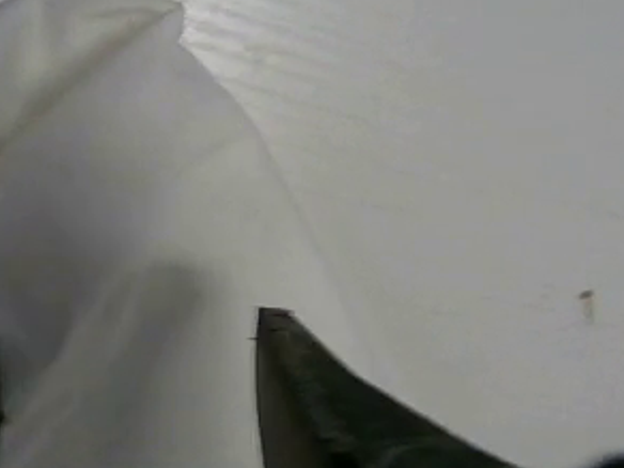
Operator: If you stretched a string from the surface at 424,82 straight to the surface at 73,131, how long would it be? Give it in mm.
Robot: 79 mm.
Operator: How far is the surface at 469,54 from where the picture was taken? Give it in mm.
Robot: 193 mm.
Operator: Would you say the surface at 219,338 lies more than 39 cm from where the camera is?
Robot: No.
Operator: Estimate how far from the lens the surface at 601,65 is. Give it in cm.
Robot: 21 cm.
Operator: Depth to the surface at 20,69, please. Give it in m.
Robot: 0.15 m.
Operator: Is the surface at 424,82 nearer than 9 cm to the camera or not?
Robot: No.
